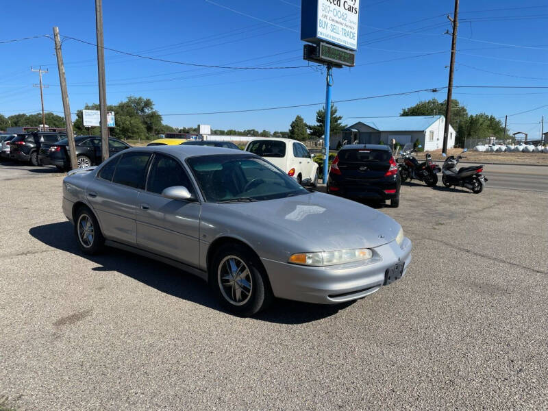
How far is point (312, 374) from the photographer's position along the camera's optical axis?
2775 mm

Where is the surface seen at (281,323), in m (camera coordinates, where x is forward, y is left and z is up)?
(3.51, -0.07, -1.06)

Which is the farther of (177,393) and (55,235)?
(55,235)

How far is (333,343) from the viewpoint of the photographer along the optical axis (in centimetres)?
319

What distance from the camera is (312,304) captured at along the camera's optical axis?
13.0ft

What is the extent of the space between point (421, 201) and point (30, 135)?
63.2 feet

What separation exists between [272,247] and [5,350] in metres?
2.20

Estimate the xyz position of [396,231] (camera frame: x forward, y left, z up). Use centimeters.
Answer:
(387, -121, -26)

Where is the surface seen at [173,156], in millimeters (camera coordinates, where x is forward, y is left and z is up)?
(4410, 1135, 554)

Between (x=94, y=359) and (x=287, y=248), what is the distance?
5.52 ft

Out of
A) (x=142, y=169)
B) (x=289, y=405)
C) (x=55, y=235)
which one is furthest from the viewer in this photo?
(x=55, y=235)

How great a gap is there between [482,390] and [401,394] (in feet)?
1.85

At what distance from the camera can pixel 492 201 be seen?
11.1 meters

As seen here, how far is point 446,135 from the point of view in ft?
97.1

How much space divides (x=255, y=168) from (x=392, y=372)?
2742mm

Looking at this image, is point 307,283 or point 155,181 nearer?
point 307,283

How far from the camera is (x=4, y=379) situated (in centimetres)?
264

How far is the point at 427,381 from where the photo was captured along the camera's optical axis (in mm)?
2709

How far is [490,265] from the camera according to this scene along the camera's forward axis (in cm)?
529

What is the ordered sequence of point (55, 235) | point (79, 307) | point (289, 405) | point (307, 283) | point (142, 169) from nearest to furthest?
point (289, 405), point (307, 283), point (79, 307), point (142, 169), point (55, 235)

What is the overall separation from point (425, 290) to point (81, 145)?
54.3 feet

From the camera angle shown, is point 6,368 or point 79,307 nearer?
point 6,368

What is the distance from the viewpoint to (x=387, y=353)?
10.0ft
